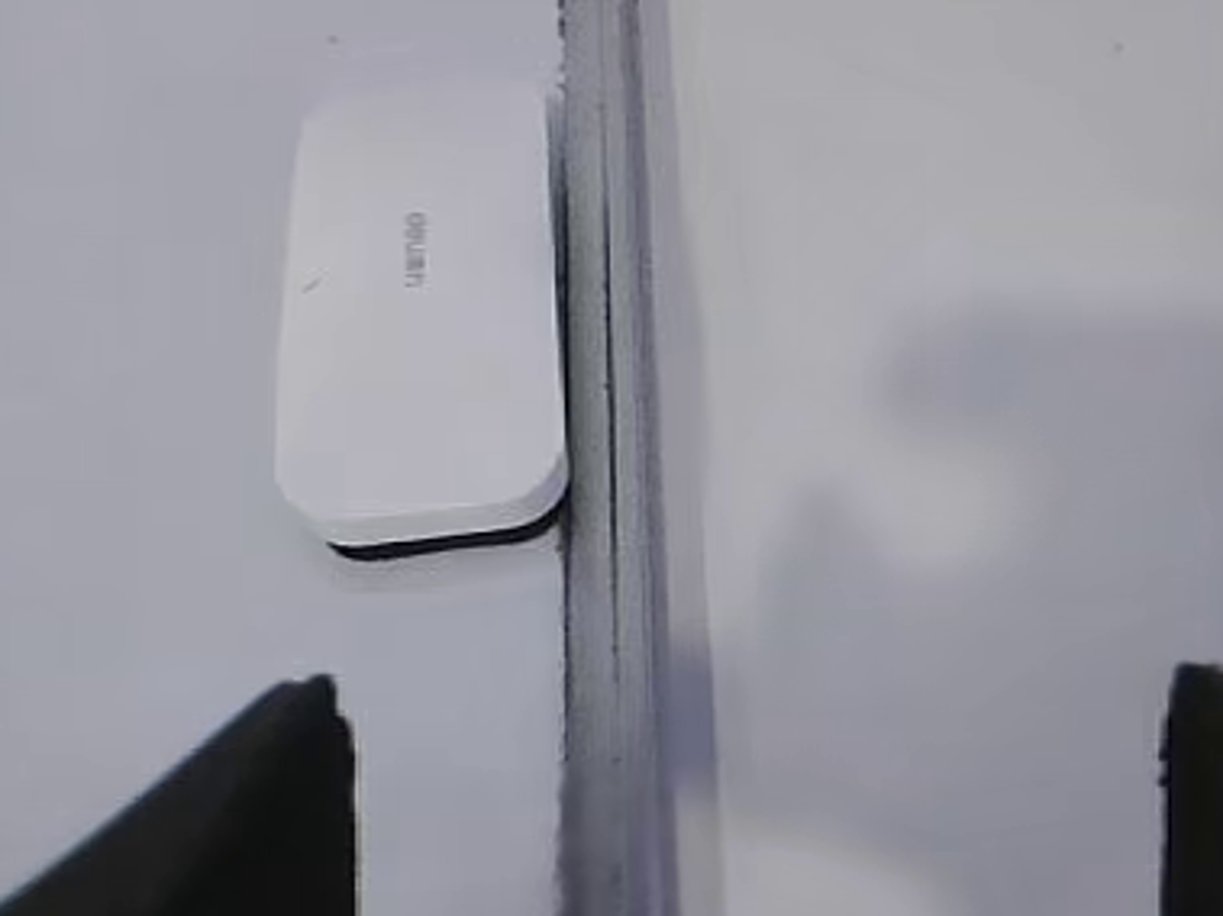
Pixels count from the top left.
How far does the white eraser seen at column 417, row 340 lie from the point of view of this shot (cm)? Answer: About 35.7 cm.
The white eraser seen at column 417, row 340 less wide than 9 cm? (Y/N) Answer: Y.
